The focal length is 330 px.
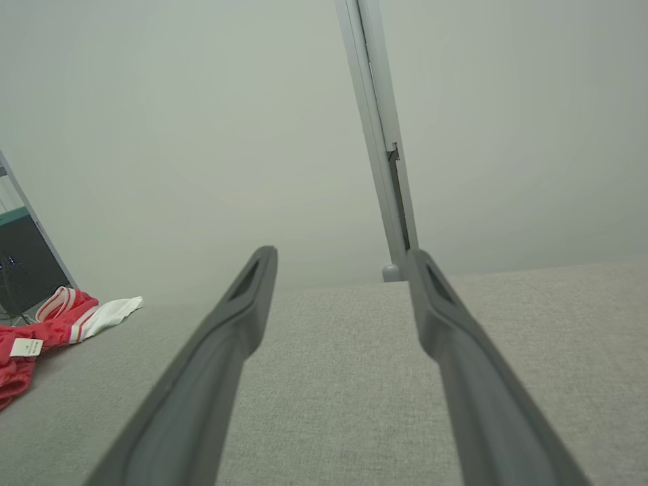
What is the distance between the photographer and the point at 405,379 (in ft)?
0.88

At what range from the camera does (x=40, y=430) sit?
13.25 inches

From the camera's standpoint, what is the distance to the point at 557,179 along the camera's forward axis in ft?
1.78

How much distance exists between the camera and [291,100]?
0.62 meters

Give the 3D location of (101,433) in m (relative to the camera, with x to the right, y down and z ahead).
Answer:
(-0.204, 0.175, 0.308)

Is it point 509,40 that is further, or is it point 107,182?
point 107,182

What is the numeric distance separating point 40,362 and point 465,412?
621 mm

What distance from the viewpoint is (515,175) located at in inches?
22.07

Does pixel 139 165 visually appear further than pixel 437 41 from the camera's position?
Yes

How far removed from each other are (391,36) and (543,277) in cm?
44.1

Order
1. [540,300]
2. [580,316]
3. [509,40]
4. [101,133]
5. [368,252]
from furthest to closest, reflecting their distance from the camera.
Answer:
[101,133] > [368,252] > [509,40] > [540,300] > [580,316]

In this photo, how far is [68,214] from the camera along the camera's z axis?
91.3 cm

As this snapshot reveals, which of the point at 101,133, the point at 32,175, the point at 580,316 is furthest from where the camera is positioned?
the point at 32,175

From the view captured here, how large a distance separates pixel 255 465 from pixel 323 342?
5.08 inches

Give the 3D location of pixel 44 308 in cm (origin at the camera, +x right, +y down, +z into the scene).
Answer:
(-46.8, 11.0, 56.6)

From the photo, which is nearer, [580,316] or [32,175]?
[580,316]

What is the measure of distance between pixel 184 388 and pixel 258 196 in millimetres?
686

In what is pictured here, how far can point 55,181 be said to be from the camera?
876 millimetres

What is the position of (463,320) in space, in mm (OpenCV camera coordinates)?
(33, 18, 75)

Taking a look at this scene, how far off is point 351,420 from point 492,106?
20.72 inches

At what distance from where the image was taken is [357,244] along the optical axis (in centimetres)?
71.0

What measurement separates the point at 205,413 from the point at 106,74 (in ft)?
2.85

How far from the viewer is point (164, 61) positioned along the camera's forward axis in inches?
25.96
